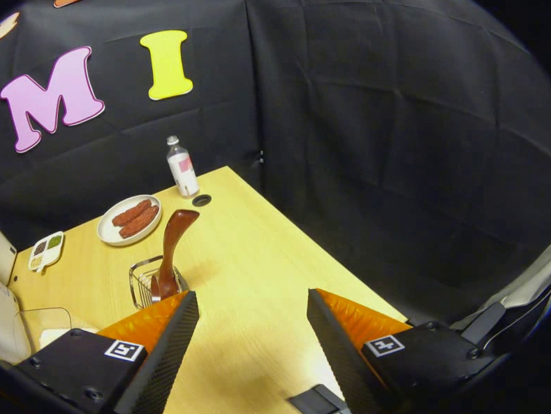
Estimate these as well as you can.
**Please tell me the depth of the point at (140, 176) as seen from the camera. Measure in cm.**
Maybe 72.0 cm.

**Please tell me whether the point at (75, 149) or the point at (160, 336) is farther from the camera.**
The farther one is the point at (75, 149).

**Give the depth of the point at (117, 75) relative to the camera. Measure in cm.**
About 47.8 cm.

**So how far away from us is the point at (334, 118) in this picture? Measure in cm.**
It's roughly 69.9 cm from the lens.

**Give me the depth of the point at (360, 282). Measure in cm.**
About 35.9 cm.

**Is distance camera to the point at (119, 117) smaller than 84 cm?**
Yes.

